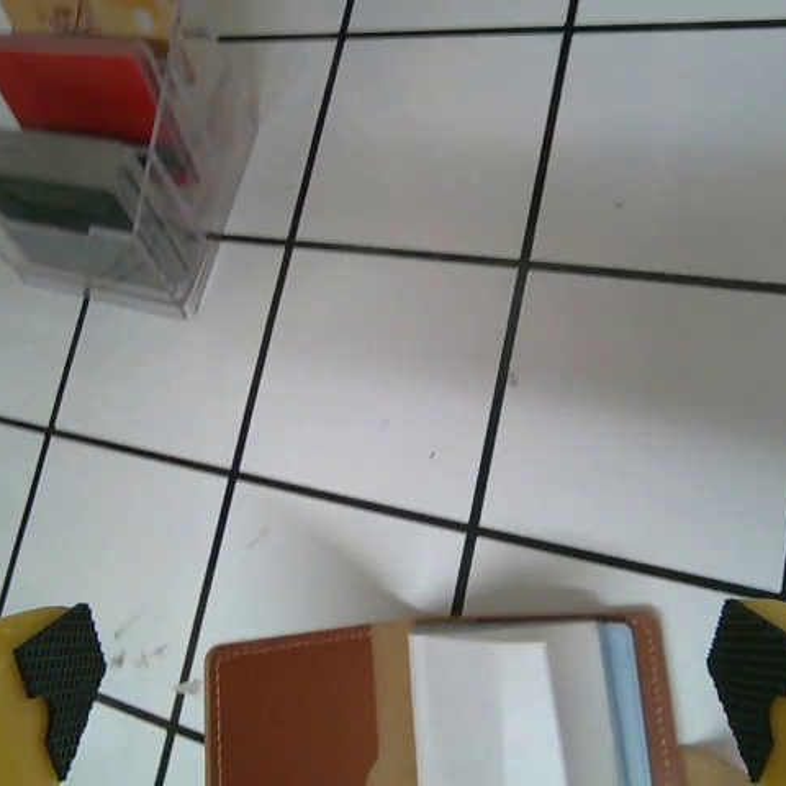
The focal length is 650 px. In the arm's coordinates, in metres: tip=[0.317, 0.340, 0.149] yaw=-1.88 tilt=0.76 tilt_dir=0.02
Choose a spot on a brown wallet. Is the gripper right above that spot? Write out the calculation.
Brown wallet: at (311, 708)
Where the gripper would land: (522, 592)
Gap right in the picture: about -0.076 m
Gap up in the picture: about -0.040 m
Picture right, in the arm's axes = (cos(yaw), sin(yaw)) = (cos(-1.88), sin(-1.88)) = (-0.304, -0.953)
Picture up, in the arm's axes = (-sin(yaw), cos(yaw)) = (0.953, -0.304)
Move = gap right * picture right + gap up * picture up = -0.076 * (-0.304, -0.953) + (-0.040) * (0.953, -0.304) = (-0.015, 0.085) m
Goal = tip + move = (0.317, 0.340) + (-0.015, 0.085) = (0.302, 0.425) m
Distance to move = sqrt((-0.015)^2 + 0.085^2) = 0.086 m
Lined up (within 0.02 m)? 0.086 >= 0.02, so no
